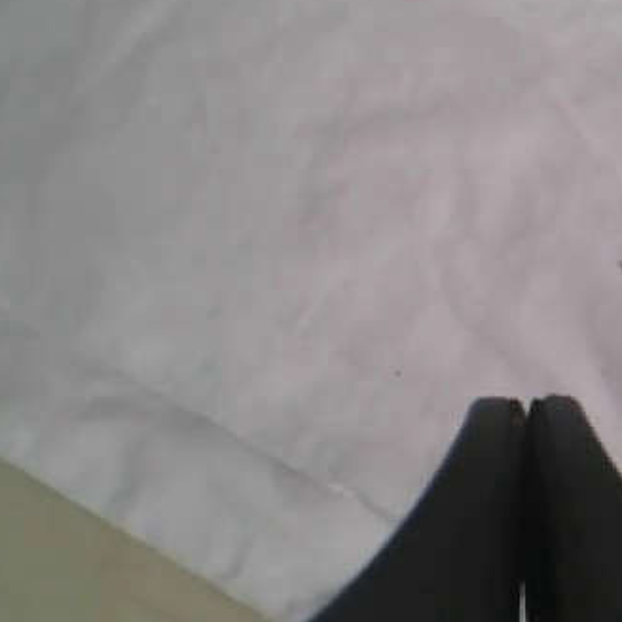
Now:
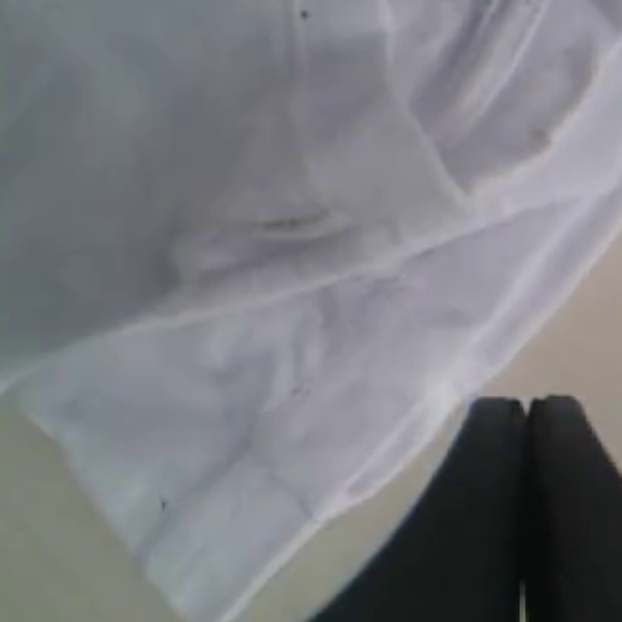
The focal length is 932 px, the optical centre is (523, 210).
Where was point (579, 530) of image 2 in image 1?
on the gripper
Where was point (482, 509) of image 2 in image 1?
on the gripper
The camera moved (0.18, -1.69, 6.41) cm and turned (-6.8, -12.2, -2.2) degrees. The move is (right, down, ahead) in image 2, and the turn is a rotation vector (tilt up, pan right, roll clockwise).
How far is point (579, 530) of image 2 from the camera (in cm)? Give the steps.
In image 1: it moves with the camera, so can't triangulate
Depth ≈ 8.4 cm
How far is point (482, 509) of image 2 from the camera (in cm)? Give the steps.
In image 1: it moves with the camera, so can't triangulate
Depth ≈ 8.8 cm
